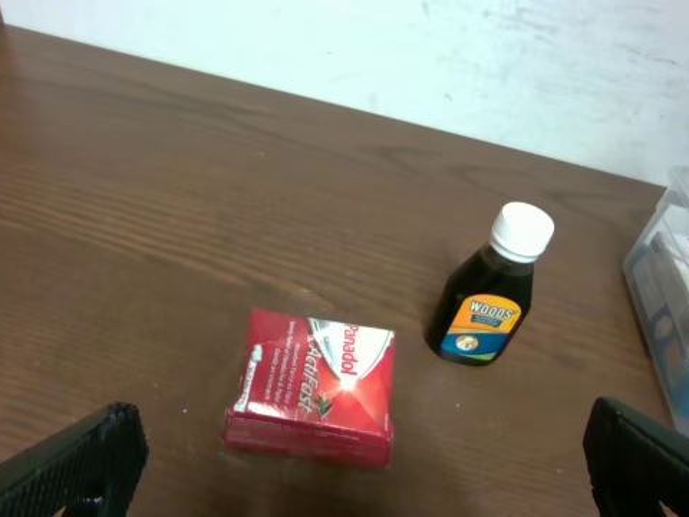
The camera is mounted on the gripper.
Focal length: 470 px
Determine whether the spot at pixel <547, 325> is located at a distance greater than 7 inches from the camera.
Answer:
yep
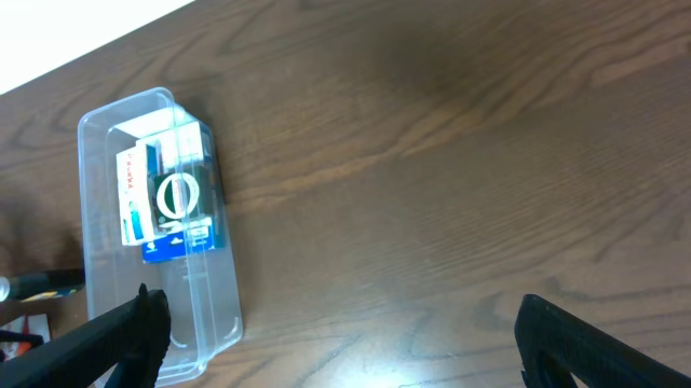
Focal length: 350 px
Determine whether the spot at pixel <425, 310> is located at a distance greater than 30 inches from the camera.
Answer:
nope
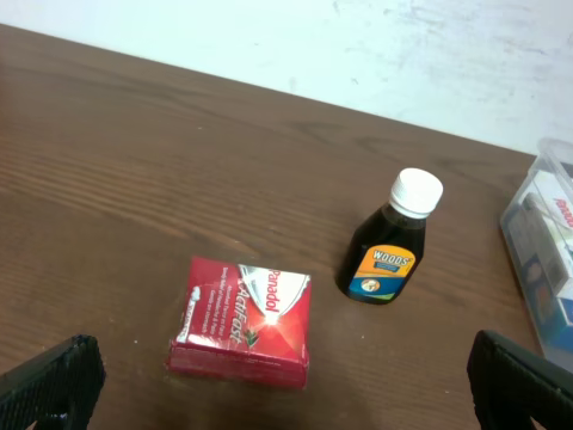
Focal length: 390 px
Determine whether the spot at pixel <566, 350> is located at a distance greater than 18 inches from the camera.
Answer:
nope
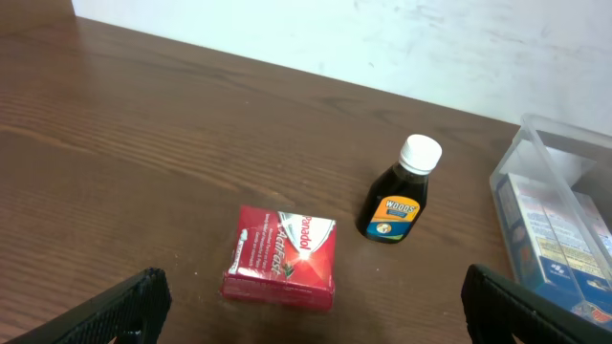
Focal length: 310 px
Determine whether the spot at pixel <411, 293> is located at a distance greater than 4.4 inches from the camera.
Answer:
yep
